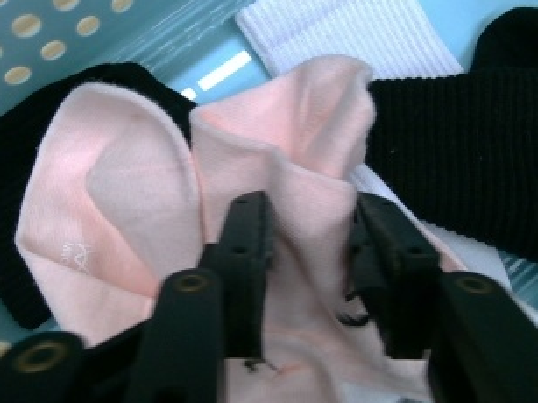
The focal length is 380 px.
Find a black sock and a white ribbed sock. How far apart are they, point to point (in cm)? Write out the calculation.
Black sock: pixel (475, 144), depth ≈ 12.6 cm
White ribbed sock: pixel (346, 28), depth ≈ 15.6 cm
Gap in the image plane ≈ 6.5 cm
Depth gap = 15.6 − 12.6 = 3.0 cm
Distance = √(gap in the image plane² + depth gap²) = √(6.5² + 3.0²) = 7.2 cm
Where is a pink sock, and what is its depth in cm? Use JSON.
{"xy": [125, 197], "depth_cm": 10.4}
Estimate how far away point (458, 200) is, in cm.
12.6
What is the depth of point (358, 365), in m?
0.111
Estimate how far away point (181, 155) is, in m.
0.102
